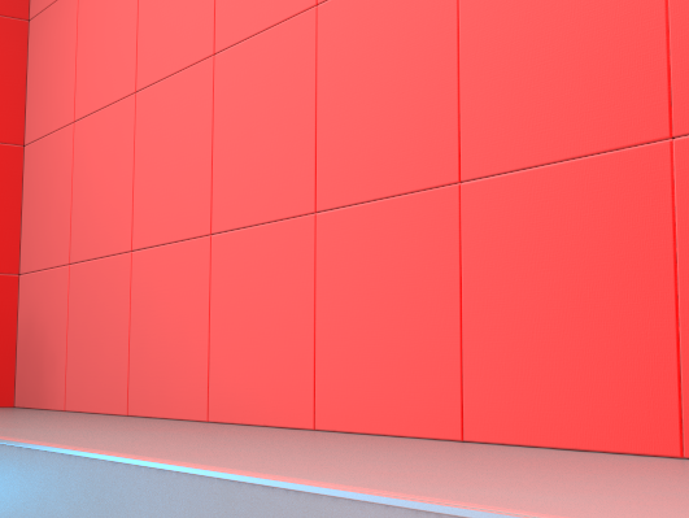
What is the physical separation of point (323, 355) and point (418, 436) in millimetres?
372

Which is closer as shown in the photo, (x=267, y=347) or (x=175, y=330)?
(x=267, y=347)

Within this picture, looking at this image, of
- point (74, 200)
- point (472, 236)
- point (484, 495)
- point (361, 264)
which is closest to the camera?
point (484, 495)

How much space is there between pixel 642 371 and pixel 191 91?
1.75 meters

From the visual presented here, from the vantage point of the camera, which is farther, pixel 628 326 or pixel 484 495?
pixel 628 326

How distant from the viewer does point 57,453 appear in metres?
1.80

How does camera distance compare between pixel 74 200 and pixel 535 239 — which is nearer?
pixel 535 239

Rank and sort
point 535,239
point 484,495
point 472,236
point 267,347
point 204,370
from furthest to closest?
point 204,370 > point 267,347 > point 472,236 > point 535,239 > point 484,495

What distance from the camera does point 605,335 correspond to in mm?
1957

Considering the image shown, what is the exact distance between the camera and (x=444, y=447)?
2039 millimetres

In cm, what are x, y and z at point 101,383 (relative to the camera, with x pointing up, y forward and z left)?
(-40, 360, 77)

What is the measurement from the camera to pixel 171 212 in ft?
10.8

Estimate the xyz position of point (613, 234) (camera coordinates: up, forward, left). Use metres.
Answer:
(0.04, 1.96, -0.44)

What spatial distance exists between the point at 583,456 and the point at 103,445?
77 centimetres

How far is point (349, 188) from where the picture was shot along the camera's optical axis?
2.58 meters

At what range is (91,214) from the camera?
12.3 ft

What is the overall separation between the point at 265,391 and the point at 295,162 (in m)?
0.56

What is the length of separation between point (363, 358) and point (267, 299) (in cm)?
42

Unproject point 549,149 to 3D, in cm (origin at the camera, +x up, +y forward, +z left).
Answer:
(19, 209, -36)

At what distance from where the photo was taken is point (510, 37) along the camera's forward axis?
2.19 meters

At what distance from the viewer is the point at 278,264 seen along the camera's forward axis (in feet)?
9.18

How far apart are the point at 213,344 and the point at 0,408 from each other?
1.47 m

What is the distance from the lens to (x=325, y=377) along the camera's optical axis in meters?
2.61
